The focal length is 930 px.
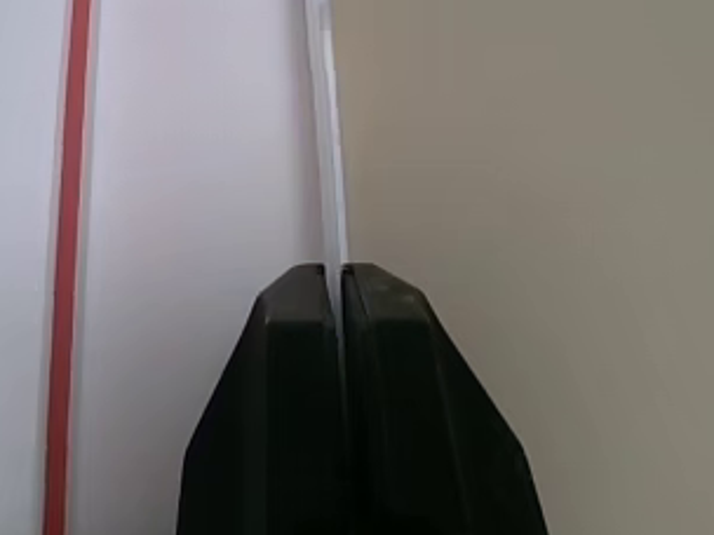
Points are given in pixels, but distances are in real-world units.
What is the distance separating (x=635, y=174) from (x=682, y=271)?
1.6 cm

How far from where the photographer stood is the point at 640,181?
0.13 meters

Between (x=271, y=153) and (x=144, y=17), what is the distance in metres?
0.03

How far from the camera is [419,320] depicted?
3.96 inches

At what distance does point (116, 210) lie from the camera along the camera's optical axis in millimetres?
136

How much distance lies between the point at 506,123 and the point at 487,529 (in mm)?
76

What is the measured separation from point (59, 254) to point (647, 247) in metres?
0.08

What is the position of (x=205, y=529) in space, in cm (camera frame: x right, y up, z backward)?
(-1.3, -2.3, -7.9)

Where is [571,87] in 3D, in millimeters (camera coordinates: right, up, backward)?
(31, 27, -141)

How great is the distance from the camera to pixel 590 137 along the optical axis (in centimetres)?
13.7

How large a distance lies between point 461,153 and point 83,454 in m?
0.07

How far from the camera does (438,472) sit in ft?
0.27

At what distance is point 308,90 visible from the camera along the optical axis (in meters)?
0.14

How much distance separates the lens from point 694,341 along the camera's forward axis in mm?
124

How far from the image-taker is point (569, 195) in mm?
134

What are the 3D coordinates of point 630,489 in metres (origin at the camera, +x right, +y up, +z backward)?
(0.033, -0.027, -0.117)

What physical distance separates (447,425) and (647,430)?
43mm

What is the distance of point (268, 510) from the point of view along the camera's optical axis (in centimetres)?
7.8
